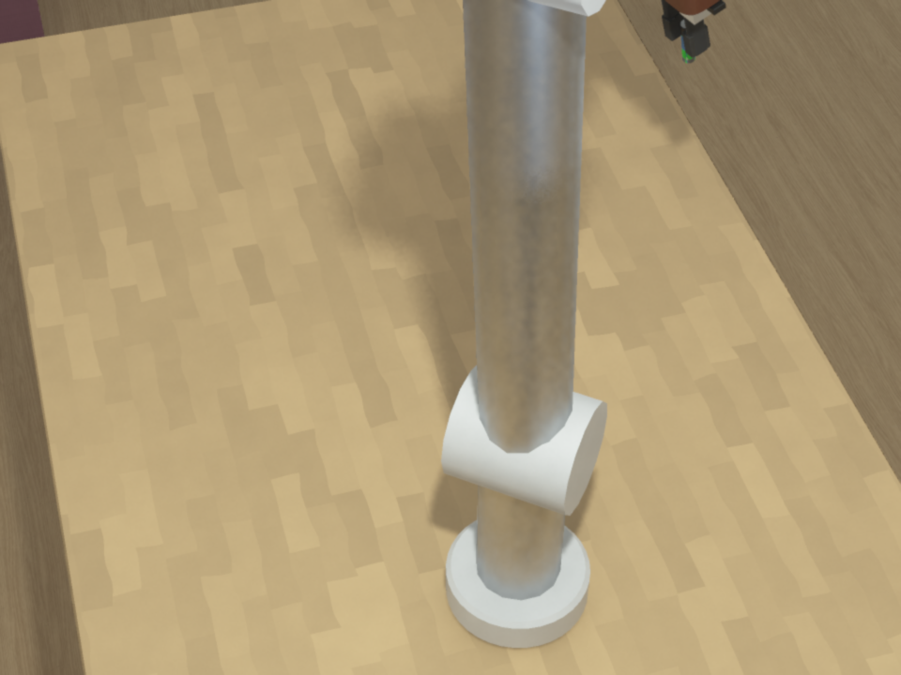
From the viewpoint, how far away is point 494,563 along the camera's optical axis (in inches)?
52.13

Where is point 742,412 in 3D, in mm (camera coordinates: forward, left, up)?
(1527, -260, -66)

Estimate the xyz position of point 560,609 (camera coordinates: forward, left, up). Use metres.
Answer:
(1.340, -0.086, -0.213)

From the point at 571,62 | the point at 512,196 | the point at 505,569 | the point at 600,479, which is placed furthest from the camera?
the point at 600,479

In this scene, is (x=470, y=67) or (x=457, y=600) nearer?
(x=470, y=67)

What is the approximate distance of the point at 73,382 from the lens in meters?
1.548

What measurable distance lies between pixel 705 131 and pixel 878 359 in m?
0.547

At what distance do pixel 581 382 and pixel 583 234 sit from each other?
0.194m

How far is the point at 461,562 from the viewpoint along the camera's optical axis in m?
1.371

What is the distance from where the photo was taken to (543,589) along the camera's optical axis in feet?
4.419

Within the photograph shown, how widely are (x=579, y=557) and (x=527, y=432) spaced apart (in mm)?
222

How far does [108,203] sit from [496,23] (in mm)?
890

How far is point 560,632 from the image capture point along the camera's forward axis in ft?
4.447

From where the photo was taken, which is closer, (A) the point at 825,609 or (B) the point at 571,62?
(B) the point at 571,62

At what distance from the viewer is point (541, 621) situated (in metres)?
1.335

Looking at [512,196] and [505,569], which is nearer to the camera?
[512,196]

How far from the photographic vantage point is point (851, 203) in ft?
8.891

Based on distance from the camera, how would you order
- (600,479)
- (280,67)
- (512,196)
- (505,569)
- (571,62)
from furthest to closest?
(280,67), (600,479), (505,569), (512,196), (571,62)

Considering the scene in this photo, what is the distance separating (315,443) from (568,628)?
0.945ft

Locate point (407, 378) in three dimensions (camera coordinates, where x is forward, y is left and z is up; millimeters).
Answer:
(1553, 39, -37)

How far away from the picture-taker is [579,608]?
1.359 metres

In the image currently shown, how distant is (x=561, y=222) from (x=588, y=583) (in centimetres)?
42.8

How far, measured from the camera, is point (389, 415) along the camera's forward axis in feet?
4.994
